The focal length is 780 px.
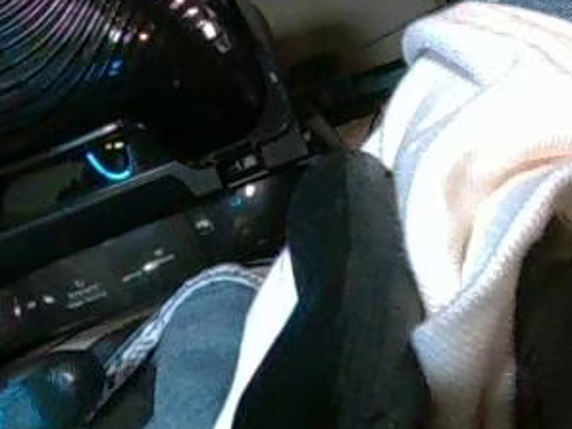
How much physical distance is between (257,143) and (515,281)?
72.9 cm

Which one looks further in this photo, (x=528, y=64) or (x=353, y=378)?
(x=528, y=64)

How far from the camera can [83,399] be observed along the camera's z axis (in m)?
0.223

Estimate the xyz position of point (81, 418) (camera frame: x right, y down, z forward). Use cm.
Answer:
(-5.5, 5.6, 22.6)

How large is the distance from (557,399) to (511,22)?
0.072 metres

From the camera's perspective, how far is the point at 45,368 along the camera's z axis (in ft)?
0.743

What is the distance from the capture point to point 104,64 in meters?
0.736

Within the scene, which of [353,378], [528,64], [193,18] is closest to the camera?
[353,378]

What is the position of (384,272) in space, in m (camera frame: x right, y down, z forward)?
(0.009, 0.005, 0.069)

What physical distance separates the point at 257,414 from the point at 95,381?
0.572 ft

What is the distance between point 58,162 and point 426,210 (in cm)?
76.7

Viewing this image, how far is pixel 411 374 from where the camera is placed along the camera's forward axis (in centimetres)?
6.3

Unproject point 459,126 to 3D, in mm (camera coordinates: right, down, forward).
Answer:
(19, -10, 85)

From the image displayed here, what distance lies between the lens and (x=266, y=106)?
77.6 centimetres

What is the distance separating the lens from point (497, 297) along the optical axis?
0.221 ft

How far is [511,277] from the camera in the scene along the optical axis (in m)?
0.068

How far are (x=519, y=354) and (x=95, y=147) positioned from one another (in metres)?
0.768

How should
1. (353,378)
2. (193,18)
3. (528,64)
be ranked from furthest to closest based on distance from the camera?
(193,18) > (528,64) > (353,378)

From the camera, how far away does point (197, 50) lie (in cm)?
73.7

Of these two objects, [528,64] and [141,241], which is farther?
[141,241]

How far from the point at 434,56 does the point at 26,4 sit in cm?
65.9

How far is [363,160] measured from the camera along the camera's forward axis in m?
0.088
